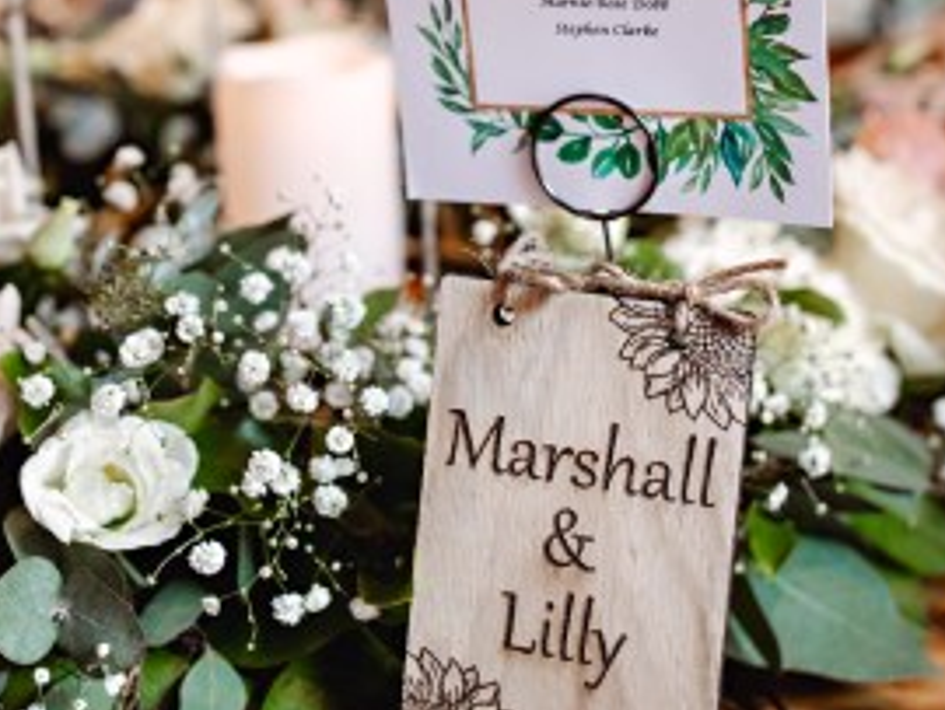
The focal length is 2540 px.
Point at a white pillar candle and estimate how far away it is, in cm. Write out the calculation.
Pixel: (313, 141)
Edges: (253, 43), (397, 281)
Span in the image = √((397 - 253)² + (281 - 43)²) = 278 px
True span ≈ 10.6 cm
Distance from the camera = focal length · true span / span in the image = 2540 · 10.6 / 278 = 96.8 cm
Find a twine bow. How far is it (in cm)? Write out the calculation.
Pixel: (628, 285)
Edges: (498, 274), (775, 295)
Span in the image = √((775 - 498)² + (295 - 274)²) = 278 px
True span ≈ 7.9 cm
Distance from the camera = focal length · true span / span in the image = 2540 · 7.9 / 278 = 72.2 cm
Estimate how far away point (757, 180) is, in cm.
72.1
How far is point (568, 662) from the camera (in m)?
0.710
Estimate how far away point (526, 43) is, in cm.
73.5
